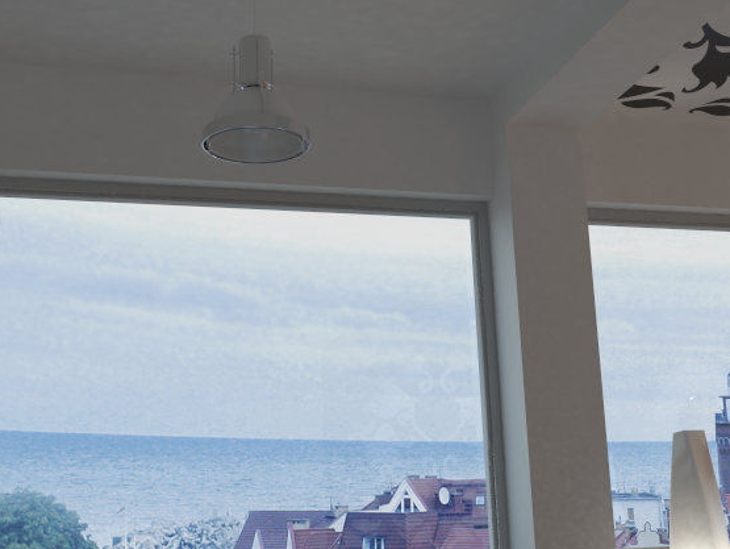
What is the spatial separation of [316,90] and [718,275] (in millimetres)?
2358

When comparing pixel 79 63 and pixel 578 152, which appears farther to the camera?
pixel 578 152

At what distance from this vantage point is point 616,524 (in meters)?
5.64

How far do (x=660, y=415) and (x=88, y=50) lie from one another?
3.26m

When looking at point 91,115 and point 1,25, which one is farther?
point 91,115

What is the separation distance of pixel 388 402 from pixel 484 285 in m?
0.77

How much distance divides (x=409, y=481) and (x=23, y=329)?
1.86 m

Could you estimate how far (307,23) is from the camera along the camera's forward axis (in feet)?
16.4

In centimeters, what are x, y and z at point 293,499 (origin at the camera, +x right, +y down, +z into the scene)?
(-32, 101, 527)

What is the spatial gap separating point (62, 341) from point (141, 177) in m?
0.81

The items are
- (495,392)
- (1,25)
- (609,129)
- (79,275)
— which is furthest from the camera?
(609,129)

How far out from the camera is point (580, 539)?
522cm

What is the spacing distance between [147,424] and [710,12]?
2.94 meters

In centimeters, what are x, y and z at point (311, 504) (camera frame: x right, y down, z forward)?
(-24, 104, 528)

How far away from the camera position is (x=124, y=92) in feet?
17.7

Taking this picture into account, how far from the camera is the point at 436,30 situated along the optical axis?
5100mm

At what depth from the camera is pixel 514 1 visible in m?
4.86

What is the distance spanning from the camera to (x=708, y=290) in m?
6.10

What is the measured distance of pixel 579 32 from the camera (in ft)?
16.0

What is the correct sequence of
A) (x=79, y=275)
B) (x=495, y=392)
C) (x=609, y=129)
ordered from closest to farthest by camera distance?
(x=79, y=275), (x=495, y=392), (x=609, y=129)

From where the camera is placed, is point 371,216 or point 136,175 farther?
point 371,216

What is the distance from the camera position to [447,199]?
5797 mm

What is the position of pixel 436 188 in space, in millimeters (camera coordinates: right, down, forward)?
(348, -418, 5693)
